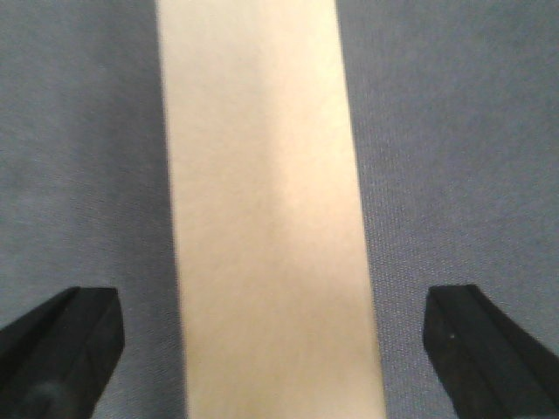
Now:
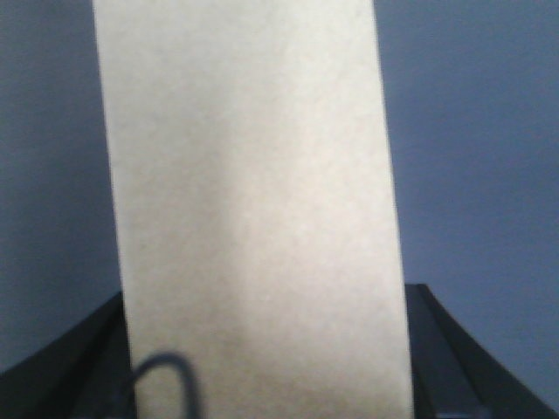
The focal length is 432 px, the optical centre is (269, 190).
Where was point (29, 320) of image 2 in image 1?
[106, 249]
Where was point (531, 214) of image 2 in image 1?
out of view
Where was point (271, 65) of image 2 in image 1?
out of view
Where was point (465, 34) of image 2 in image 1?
out of view
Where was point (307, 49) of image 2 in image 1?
out of view
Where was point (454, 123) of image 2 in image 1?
out of view
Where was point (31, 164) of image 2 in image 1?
[103, 92]
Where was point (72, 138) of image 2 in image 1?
[141, 64]
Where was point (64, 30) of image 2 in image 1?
out of view
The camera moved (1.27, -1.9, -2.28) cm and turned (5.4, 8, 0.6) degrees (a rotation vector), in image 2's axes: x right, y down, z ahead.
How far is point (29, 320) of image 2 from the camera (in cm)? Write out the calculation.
In image 1: (106, 249)
Lens distortion: small
With the camera's turn undone = (106, 249) rotated by (-5.4, -8, -0.6) degrees = (30, 299)
Shift in y = 299 - 320 = -21 px
Pixels from centre = 299 - 190 = 109 px
Depth = (focal length * move down - pixels from centre * move ahead) / shift = (432 * (-1.9) - 109 * (-2.28)) / (-21) = (-820.8 - (-248.52)) / (-21) = -572.28 / (-21) = 27.3 cm
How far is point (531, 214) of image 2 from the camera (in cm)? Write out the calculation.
In image 1: out of view, so can't triangulate
Depth: about 34.2 cm
